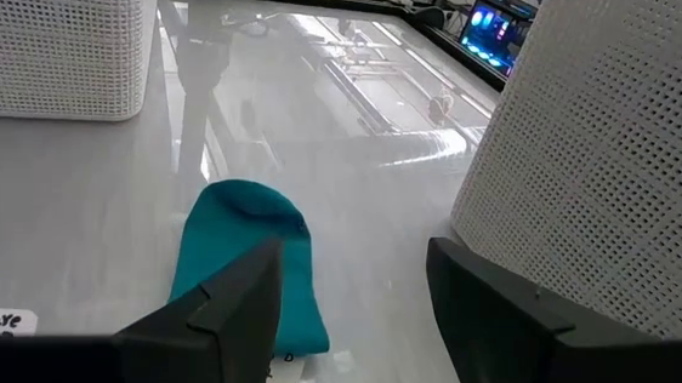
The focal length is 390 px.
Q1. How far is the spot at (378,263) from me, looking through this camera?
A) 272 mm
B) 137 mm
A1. A) 272 mm

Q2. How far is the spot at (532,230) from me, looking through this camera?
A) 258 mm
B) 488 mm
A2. A) 258 mm

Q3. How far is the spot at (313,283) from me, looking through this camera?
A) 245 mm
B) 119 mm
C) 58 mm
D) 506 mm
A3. A) 245 mm

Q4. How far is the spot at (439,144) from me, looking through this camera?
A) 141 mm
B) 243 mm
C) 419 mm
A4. C) 419 mm

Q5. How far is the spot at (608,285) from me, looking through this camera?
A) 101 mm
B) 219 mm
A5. B) 219 mm

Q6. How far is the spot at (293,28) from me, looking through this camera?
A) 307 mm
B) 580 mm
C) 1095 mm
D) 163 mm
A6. B) 580 mm

